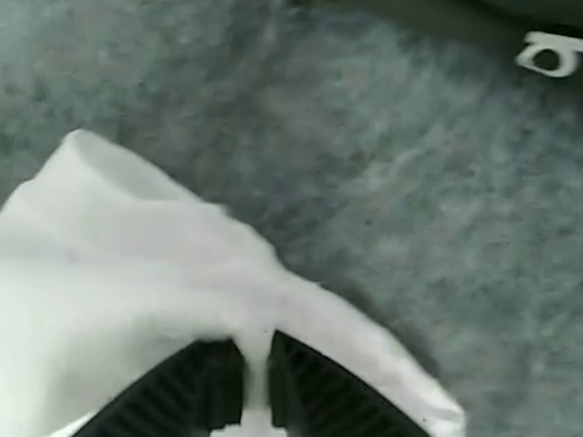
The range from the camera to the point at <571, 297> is one hundred sixty-seven millimetres.
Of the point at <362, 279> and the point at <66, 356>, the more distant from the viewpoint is the point at <362, 279>.
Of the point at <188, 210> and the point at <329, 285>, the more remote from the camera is the point at <329, 285>.
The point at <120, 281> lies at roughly one hundred forty-three millimetres from the camera.
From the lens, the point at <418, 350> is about one hundred seventy-three millimetres away.
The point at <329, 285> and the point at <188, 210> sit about forty-eight millimetres from each other.
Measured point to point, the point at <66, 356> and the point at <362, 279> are eighty-one millimetres apart.
